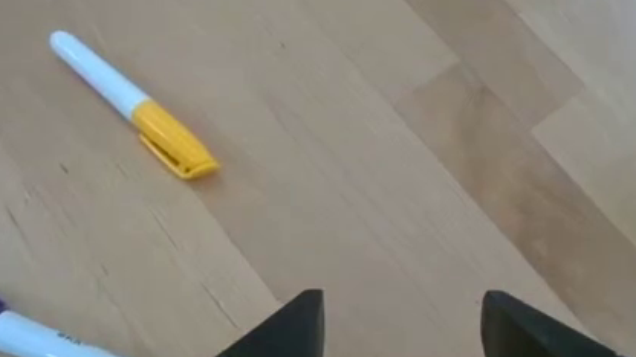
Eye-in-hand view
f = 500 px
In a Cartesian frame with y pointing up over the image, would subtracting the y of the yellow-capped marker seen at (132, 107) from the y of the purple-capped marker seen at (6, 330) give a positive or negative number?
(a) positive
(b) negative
(b)
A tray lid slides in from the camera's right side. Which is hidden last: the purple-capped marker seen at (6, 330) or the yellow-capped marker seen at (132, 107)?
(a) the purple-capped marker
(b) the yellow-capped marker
(a)
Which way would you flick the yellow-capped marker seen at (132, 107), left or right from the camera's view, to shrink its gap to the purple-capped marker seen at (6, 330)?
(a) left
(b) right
(a)
